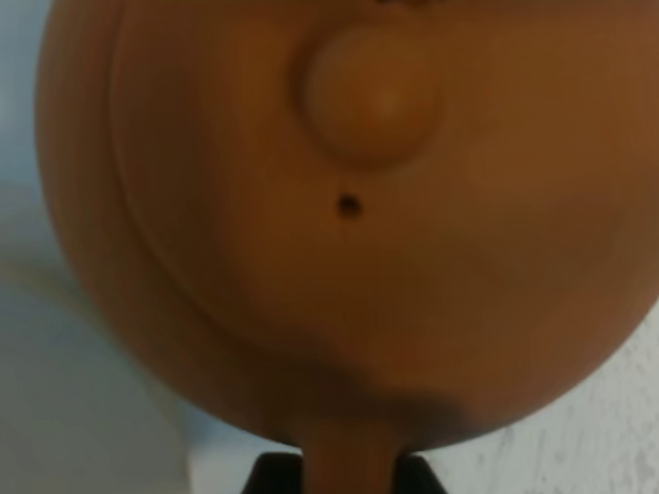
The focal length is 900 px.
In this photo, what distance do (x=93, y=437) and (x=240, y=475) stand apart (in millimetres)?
33

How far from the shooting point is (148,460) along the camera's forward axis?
0.196m

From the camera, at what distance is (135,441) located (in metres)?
0.196

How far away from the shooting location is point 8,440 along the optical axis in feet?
0.660

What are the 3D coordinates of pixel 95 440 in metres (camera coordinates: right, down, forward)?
(-0.052, 0.042, 0.197)

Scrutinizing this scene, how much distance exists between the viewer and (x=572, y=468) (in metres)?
0.193

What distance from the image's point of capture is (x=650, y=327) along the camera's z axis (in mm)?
187

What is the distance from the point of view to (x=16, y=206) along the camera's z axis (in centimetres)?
19.6

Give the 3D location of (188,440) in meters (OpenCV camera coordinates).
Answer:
(-0.032, 0.043, 0.200)

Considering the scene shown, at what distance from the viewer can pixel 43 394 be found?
0.648ft

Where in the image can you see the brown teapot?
(494,250)

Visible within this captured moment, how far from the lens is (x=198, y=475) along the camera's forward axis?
0.664 feet

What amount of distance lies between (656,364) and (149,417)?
10.8 cm
